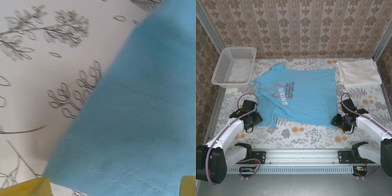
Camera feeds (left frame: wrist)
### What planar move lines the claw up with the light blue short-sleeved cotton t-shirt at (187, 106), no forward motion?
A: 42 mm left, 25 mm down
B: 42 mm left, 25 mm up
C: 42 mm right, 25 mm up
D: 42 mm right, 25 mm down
C

